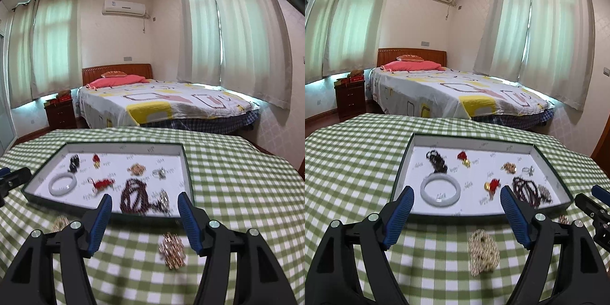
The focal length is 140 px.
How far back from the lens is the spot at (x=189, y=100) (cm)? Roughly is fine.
around 83 cm
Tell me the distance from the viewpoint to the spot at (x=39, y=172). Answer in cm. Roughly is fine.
around 26 cm
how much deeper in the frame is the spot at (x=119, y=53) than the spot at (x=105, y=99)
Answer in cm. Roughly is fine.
around 146 cm
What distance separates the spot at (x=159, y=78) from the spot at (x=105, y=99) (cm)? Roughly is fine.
around 218 cm
